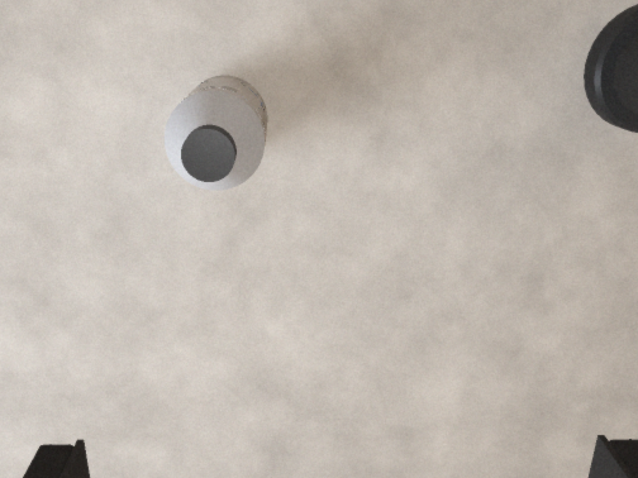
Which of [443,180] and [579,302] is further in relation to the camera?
[579,302]

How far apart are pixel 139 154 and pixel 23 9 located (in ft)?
0.407

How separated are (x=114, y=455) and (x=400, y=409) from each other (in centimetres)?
26.3

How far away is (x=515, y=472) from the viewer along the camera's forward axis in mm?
600

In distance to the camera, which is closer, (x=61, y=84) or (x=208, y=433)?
(x=61, y=84)

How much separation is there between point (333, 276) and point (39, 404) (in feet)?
0.926

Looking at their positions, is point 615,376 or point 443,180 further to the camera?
point 615,376

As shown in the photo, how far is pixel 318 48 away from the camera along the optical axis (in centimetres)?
46.1

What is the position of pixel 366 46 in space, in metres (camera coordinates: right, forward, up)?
(0.033, 0.462, 0.137)

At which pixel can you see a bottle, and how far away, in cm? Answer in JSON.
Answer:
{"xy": [218, 133], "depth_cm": 35.0}

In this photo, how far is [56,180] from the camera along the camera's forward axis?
482 millimetres

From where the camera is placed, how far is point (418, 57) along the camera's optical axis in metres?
0.467

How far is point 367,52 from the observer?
464mm

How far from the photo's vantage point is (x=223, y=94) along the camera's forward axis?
38.0cm

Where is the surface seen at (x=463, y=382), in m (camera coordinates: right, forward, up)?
(0.127, 0.563, -0.126)

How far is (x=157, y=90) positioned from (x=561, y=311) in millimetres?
371

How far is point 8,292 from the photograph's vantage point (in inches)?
20.10

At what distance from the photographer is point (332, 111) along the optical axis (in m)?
0.477
